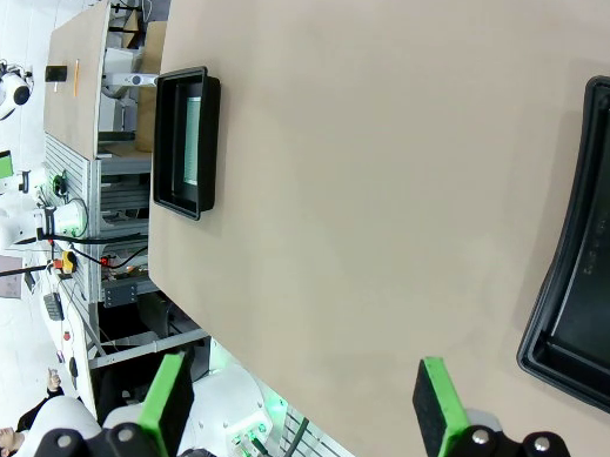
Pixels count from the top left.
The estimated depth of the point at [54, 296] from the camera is 187.6 cm.
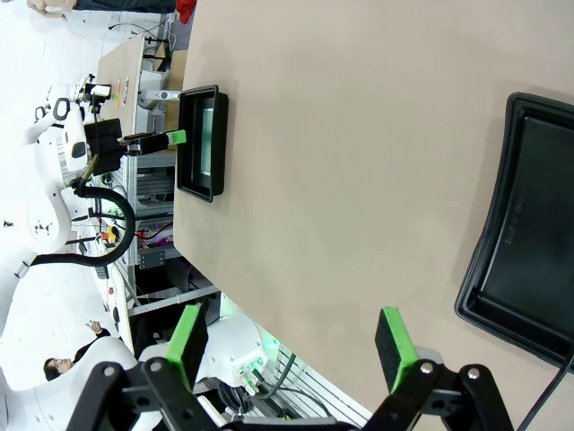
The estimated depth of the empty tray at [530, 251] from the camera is 21.4 cm.
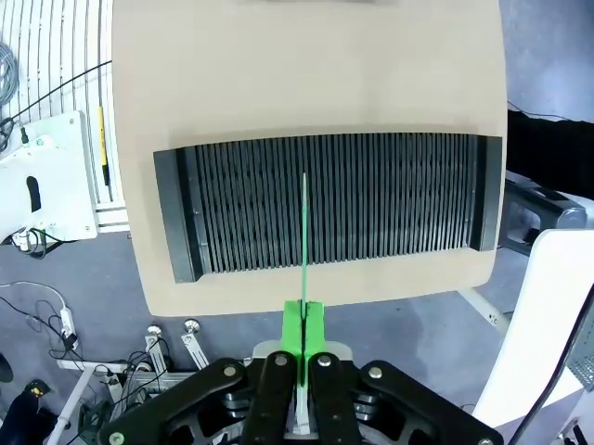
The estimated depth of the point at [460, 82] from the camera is 42.7 cm.
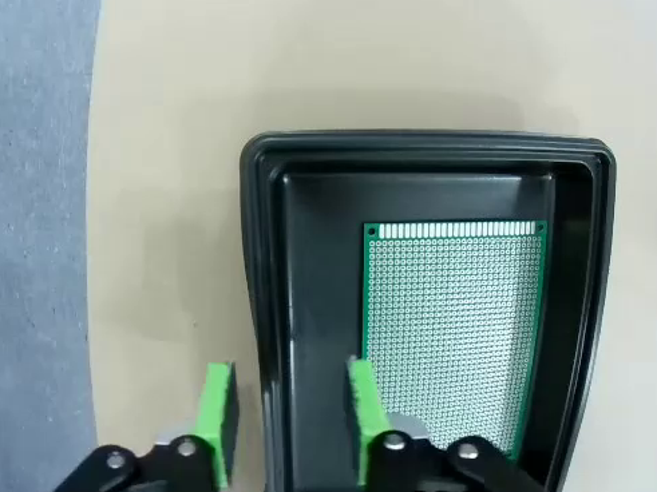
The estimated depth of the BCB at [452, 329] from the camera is 19.9 cm.
